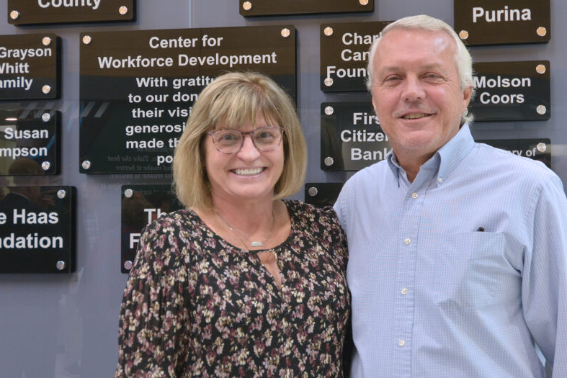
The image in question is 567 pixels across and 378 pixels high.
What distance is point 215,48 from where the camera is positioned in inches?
66.9

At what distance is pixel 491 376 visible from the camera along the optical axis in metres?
1.20

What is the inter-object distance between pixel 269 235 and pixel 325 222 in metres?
0.15

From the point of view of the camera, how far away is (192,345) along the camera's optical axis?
1.20m

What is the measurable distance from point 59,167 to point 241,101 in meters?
0.70

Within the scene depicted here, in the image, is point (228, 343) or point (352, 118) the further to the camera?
point (352, 118)

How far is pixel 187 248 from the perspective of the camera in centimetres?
122

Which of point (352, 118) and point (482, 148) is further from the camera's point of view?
point (352, 118)

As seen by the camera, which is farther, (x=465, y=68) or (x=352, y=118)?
(x=352, y=118)

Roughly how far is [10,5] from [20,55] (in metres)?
0.15

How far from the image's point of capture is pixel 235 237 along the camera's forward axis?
1331 mm

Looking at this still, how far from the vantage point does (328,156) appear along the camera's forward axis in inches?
65.5

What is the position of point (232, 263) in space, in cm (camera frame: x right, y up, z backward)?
(-10, -15, -126)

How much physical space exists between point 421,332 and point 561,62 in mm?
829

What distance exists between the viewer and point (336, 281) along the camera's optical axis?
4.43 ft

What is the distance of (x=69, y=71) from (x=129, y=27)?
207mm

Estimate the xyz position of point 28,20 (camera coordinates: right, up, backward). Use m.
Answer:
(-0.71, 0.47, -1.76)

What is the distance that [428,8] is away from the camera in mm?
1652

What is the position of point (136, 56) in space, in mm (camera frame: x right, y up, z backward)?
(-400, 361, -1733)

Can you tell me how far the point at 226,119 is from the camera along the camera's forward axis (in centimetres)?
130

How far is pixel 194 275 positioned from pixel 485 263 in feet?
1.83
